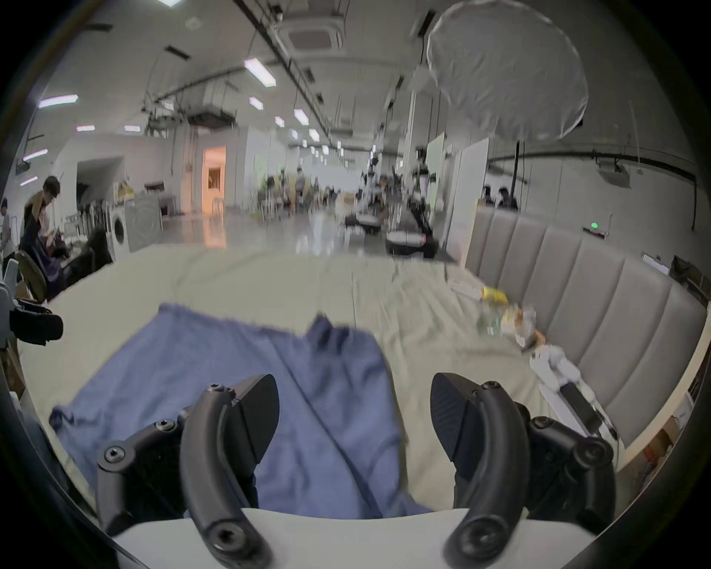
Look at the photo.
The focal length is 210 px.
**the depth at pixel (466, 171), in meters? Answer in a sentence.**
The estimated depth of pixel (466, 171) from the camera is 2.523 m.

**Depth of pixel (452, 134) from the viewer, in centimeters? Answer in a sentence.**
Pixel (452, 134) appears at a camera distance of 486.0 cm.

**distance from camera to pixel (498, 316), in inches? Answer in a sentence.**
Seen from the camera, pixel (498, 316) lies at a depth of 22.8 in.

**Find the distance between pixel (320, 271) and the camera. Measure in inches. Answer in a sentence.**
The z-distance from the camera to pixel (320, 271) is 31.3 in.

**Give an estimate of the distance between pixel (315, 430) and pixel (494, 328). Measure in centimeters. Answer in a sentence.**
The 3D distance between pixel (315, 430) and pixel (494, 328) comes to 54.5 cm.

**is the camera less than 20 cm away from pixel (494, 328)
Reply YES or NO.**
NO.

